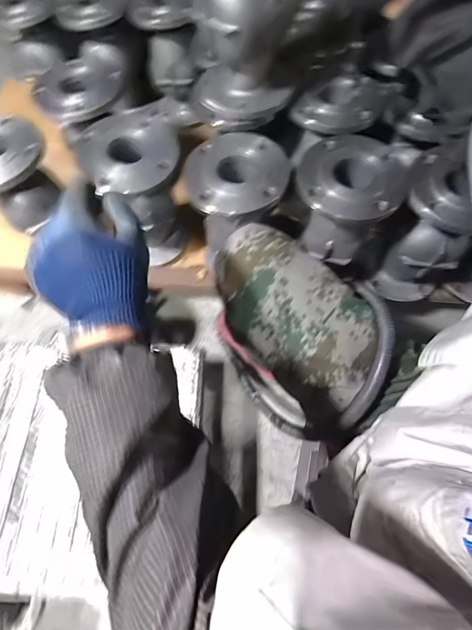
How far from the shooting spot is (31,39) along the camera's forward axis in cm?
81.7

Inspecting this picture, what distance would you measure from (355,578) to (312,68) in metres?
0.791

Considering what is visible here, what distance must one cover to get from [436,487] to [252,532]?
0.399 ft

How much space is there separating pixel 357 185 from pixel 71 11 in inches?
31.24

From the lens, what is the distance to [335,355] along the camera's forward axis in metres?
0.405

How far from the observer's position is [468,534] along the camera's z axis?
0.171 m

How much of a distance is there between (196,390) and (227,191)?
0.359 meters

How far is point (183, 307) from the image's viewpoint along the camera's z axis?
916 mm

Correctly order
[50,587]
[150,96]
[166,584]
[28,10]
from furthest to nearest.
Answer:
[150,96]
[28,10]
[50,587]
[166,584]

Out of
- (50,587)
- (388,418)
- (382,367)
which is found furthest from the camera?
(50,587)

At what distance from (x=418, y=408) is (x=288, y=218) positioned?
24.21 inches

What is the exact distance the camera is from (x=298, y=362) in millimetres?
433

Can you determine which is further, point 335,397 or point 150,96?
point 150,96

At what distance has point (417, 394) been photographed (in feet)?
0.908

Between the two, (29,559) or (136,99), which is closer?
(29,559)

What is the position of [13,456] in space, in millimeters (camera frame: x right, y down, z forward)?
(-395, 250, 591)

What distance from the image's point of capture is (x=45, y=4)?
0.716m

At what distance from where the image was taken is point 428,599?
0.152m

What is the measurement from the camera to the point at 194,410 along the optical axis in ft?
1.971

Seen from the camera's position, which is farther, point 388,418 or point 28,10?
point 28,10

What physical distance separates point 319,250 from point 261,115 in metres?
0.267

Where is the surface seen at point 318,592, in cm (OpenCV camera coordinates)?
(3.7, 12.3, 14.9)

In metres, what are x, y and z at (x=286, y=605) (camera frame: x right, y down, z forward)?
(0.022, 0.124, 0.144)
